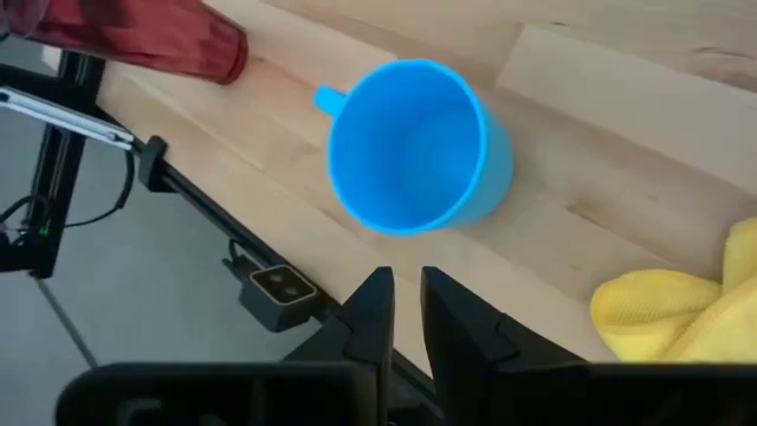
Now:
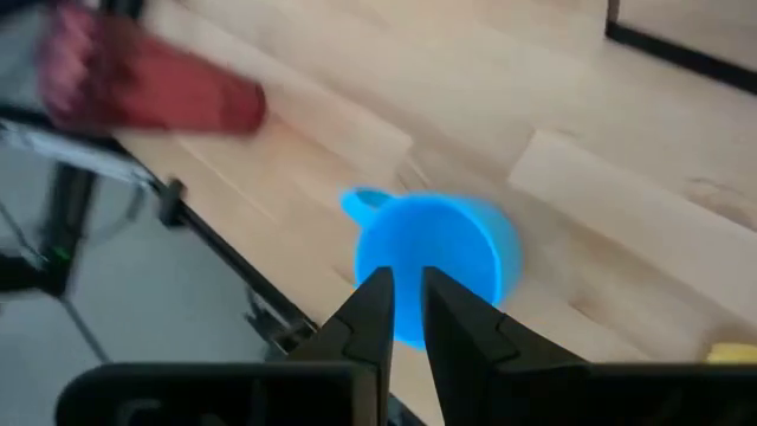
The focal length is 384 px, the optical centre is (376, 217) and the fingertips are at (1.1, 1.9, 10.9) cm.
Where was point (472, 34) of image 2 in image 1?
out of view
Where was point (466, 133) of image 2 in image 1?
[450, 41]
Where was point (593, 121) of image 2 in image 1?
[583, 7]
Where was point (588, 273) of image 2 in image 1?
[587, 171]
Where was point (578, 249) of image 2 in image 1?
[575, 146]
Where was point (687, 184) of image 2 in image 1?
[690, 55]
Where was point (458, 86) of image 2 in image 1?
out of view
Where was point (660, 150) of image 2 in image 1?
[657, 25]
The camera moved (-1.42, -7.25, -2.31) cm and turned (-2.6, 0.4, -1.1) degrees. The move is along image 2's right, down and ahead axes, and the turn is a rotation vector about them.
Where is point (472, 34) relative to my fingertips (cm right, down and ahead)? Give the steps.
Same point in image 1: out of view, so can't triangulate
Estimated depth ≈ 28.4 cm
Right of the camera = (x − centre x) × depth / focal length = (472 − 376) × 28.4 / 384 = 7.1 cm
Down from the camera = (y − centre y) × depth / focal length = (34 − 217) × 28.4 / 384 = -13.5 cm
Offset = (right, down, depth) − fingertips = (7.1, -13.5, 28.4) − (1.1, 1.9, 10.9) = (6.0, -15.4, 17.5) cm
If I closed now, would that point be between the fingertips? no
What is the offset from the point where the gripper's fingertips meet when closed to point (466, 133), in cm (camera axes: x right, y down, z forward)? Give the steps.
Same point in image 1: (450, 41)
Lens distortion: small
Without the rotation = (450, 41) rotated by (2.6, -0.4, 1.1) degrees = (452, 21)
Parallax in y = 21 − 133 = -112 px
Pixels from centre = 21 − 217 = -196 px
Depth = (focal length × move down − pixels from centre × move ahead) / parallax = (384 × (-7.25) − (-196) × (-2.31)) / (-112) = (-2784 − 452.76) / (-112) = -3236.76 / (-112) = 28.9 cm
Right of the camera = (x − centre x) × depth / focal length = (466 − 376) × 28.9 / 384 = 6.8 cm
Down from the camera = (y − centre y) × depth / focal length = (133 − 217) × 28.9 / 384 = -6.3 cm
Offset = (right, down, depth) − fingertips = (6.8, -6.3, 28.9) − (1.1, 1.9, 10.9) = (5.7, -8.2, 18.0) cm
If I closed now, would that point be between the fingertips? no
